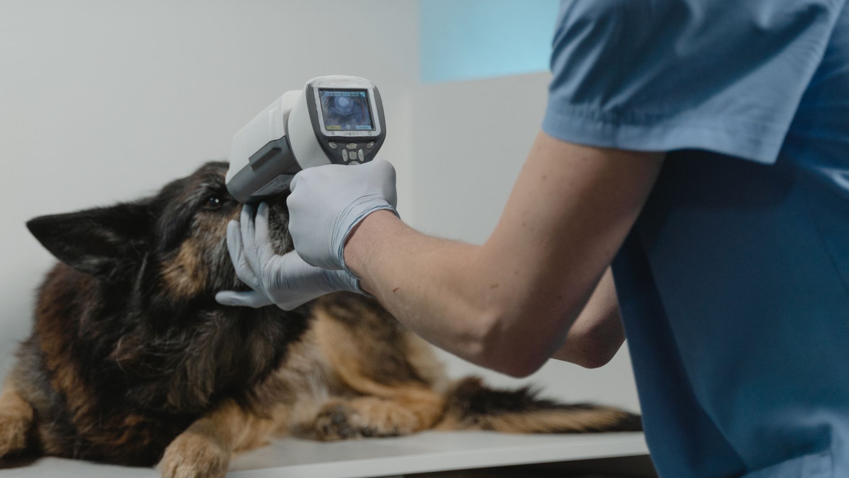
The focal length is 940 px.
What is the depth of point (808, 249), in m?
0.777
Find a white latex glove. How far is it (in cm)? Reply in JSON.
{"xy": [274, 269], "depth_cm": 111.0}
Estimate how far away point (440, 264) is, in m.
0.782
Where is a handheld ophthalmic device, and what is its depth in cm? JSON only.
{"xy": [306, 135], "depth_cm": 100.6}
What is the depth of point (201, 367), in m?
1.411
